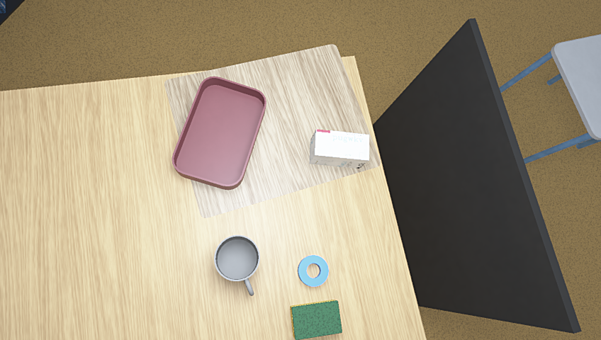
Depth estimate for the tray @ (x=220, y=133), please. 92.3 centimetres.
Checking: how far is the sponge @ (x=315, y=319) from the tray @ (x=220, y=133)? 46.8 centimetres.
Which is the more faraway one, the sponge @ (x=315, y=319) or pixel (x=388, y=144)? Pixel (x=388, y=144).
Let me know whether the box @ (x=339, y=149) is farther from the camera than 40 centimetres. Yes.
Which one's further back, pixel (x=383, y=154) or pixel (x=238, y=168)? Pixel (x=383, y=154).
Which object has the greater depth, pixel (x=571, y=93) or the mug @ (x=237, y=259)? Pixel (x=571, y=93).
